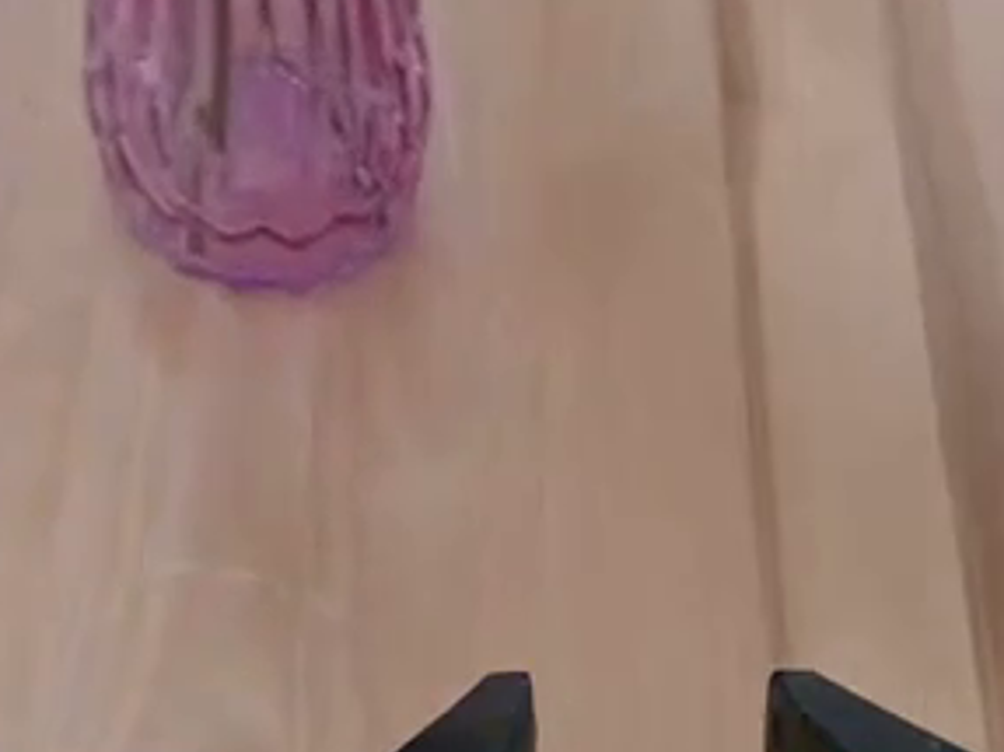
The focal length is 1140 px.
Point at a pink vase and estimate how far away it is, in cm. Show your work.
Pixel: (260, 40)
Edge pixels: (89, 94), (428, 94)
Span in pixels = 428 - 89 = 339 px
Real span ≈ 6.4 cm
Depth = focal length × real span / span in pixels = 1140 × 6.4 / 339 = 21.5 cm
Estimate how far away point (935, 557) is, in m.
0.254
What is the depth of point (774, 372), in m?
0.264
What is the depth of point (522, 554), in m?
0.235
